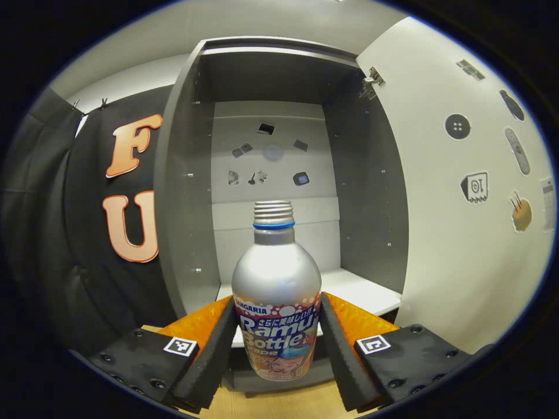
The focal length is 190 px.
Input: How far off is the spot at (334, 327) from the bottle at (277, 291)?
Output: 4.4 cm
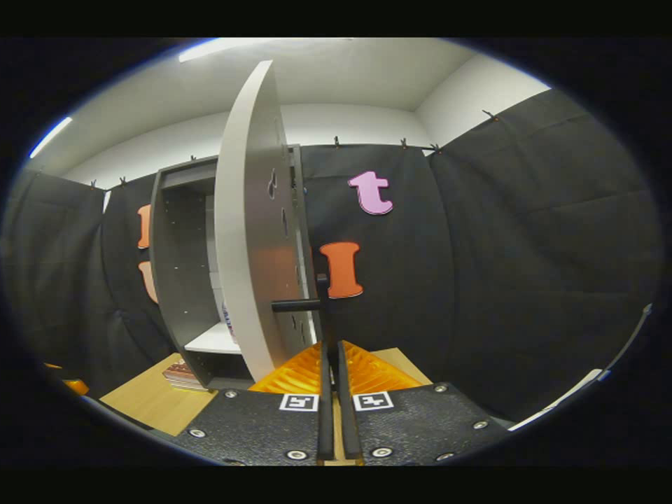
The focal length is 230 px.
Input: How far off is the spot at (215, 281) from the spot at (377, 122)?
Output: 212.0 cm
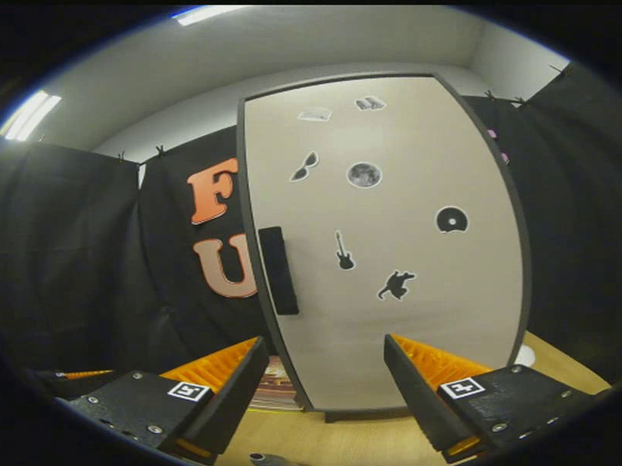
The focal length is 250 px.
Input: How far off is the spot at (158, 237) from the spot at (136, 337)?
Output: 66.7 cm
